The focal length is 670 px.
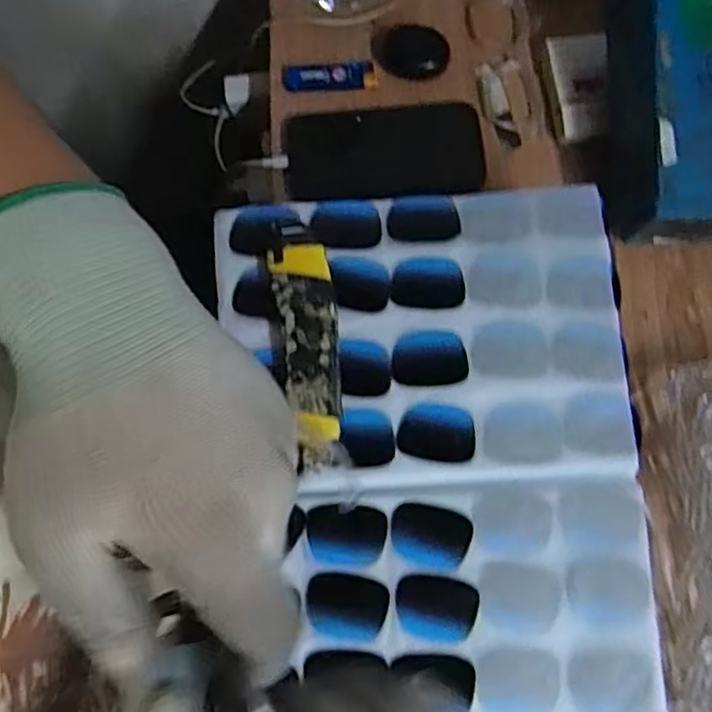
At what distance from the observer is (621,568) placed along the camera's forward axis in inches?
15.84

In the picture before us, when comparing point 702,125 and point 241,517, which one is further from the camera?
point 702,125

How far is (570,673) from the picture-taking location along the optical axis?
0.39 m

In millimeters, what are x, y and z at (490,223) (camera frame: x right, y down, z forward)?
(92, -90, 455)

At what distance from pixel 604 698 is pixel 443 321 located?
9.55 inches

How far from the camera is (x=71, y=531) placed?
190 millimetres

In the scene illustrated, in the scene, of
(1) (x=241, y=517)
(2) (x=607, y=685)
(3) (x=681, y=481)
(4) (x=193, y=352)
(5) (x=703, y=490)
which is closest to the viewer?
(1) (x=241, y=517)

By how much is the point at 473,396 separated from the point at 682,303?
24.3 cm

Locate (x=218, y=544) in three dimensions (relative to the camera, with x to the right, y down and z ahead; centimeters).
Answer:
(-3.9, 5.3, 18.9)

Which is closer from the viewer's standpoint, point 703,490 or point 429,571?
point 429,571

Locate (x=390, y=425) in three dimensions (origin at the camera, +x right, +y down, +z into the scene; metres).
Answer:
(0.022, 0.044, 0.425)

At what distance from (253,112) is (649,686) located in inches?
23.34

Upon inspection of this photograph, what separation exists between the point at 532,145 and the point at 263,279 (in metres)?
0.29

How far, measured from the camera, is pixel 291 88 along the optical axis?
0.61 metres

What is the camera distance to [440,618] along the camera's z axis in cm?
39.9

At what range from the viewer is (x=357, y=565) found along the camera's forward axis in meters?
0.41

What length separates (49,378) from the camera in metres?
0.20

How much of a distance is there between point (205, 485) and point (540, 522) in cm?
27.9

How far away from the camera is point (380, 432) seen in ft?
1.39

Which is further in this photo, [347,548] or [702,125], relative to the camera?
[702,125]

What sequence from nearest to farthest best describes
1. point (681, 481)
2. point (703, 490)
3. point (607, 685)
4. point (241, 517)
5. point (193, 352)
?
point (241, 517) < point (193, 352) < point (607, 685) < point (703, 490) < point (681, 481)

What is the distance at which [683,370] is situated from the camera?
0.49 meters

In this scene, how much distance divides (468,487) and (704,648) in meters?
0.20
